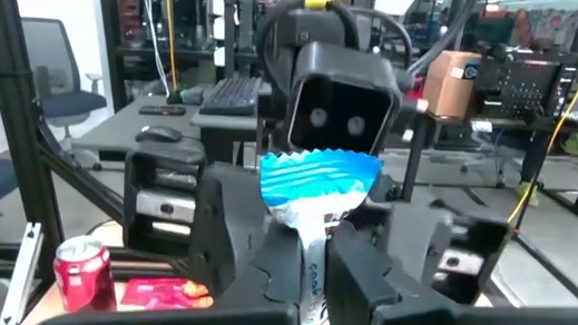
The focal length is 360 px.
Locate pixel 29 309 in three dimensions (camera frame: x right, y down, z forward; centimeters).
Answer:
(-38.2, 21.7, 51.4)

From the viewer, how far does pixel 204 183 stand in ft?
0.503

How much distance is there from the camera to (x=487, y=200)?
294.2 cm

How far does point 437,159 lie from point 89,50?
3.370 meters

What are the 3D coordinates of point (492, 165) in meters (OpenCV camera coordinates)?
(1.964, 0.028, 3.492)

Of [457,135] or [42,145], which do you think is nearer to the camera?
[42,145]

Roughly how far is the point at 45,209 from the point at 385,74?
555 millimetres

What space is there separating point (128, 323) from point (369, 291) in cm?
4.3

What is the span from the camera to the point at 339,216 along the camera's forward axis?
0.101 metres

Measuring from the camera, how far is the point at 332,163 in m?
0.106

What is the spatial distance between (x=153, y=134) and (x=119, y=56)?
2.611 m

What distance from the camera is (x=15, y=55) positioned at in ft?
1.468

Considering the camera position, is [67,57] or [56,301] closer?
[56,301]

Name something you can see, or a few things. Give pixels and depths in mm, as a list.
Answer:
- blue-and-white wrapped candy (317, 179): 102 mm

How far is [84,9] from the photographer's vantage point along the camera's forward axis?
2.917 meters

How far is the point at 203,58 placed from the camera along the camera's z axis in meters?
3.238

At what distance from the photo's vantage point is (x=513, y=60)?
6.631 feet

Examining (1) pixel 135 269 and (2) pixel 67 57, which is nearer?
(1) pixel 135 269
